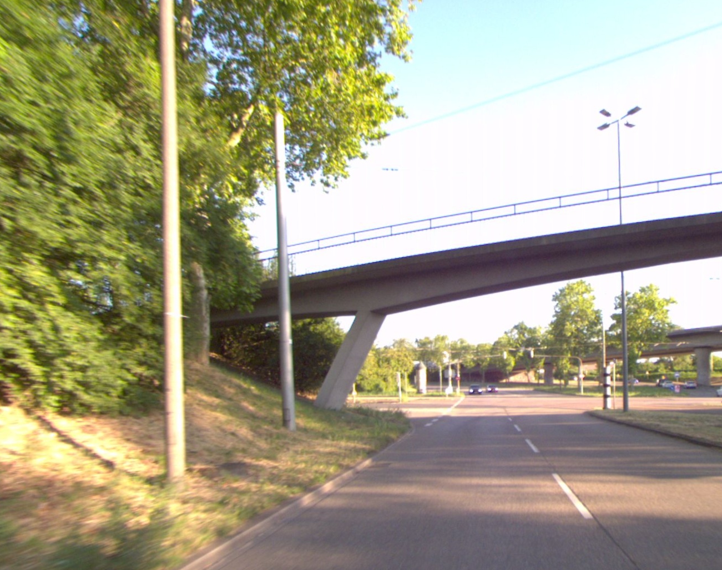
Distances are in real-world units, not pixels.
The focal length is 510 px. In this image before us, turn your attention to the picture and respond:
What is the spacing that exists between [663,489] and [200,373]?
14.4 meters

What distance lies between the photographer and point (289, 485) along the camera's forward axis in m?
8.34

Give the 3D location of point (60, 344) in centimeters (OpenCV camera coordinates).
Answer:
(-463, 109, 964)

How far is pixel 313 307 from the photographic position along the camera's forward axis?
851 inches

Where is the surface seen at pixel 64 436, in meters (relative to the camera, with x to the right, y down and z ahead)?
(-4.31, 2.37, 8.71)

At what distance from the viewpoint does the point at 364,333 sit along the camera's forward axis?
20487mm

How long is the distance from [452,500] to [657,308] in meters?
70.9

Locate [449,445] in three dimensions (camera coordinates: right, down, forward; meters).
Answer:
(2.54, 4.55, 13.95)

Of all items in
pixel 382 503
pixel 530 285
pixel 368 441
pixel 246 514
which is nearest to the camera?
pixel 246 514

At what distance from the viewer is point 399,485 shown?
8.53m

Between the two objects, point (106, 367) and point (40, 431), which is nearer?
point (40, 431)

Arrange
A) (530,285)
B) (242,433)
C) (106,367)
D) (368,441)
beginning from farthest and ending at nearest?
(530,285) → (368,441) → (242,433) → (106,367)

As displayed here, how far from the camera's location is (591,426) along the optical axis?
18.6 metres

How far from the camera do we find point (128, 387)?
386 inches

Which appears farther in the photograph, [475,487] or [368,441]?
[368,441]

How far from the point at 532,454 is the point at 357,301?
10.6 meters

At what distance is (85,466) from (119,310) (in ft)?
8.96

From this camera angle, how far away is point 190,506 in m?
6.85

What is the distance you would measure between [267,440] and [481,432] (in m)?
8.12

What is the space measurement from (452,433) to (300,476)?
955 cm

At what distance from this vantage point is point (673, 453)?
10.2 metres

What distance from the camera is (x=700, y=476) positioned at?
7.47 meters

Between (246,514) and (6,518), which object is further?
(246,514)
